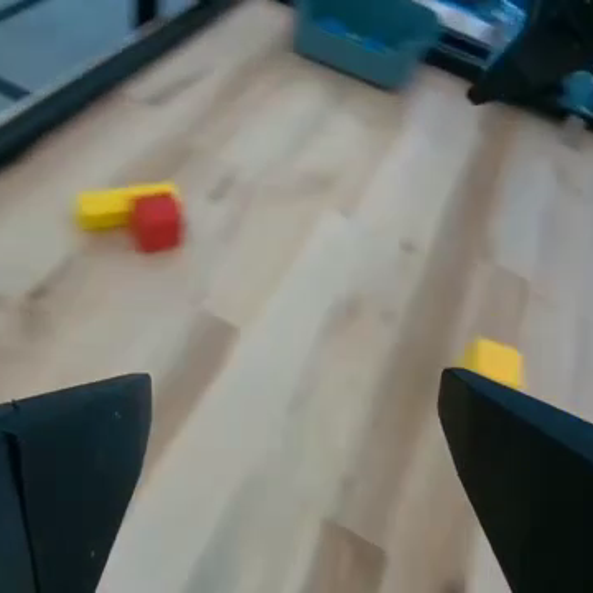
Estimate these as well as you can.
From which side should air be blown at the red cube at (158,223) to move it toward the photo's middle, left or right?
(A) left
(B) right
(A)
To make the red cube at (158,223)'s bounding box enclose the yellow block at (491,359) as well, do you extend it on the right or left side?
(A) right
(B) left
(A)
